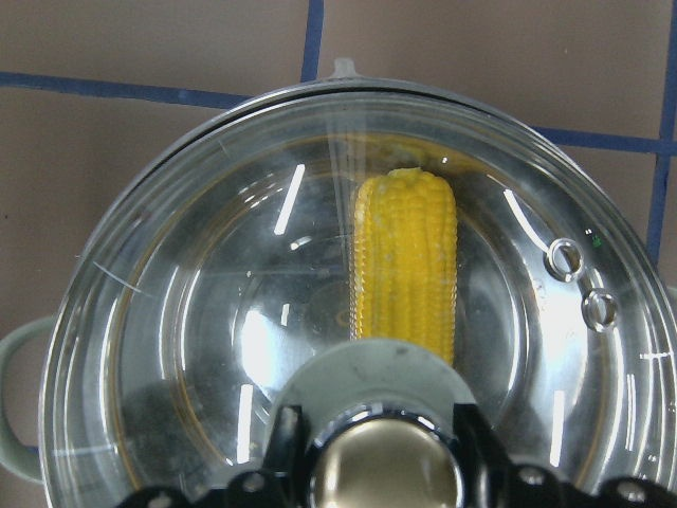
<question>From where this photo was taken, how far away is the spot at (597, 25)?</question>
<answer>approximately 31.8 cm</answer>
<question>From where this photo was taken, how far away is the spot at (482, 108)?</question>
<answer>approximately 18.9 cm</answer>
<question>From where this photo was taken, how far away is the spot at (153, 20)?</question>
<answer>approximately 30.7 cm</answer>
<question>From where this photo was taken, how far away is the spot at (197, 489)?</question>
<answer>approximately 23.0 cm</answer>
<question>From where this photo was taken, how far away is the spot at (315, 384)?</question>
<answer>approximately 15.0 cm</answer>
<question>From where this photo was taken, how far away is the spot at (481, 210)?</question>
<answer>approximately 23.3 cm</answer>
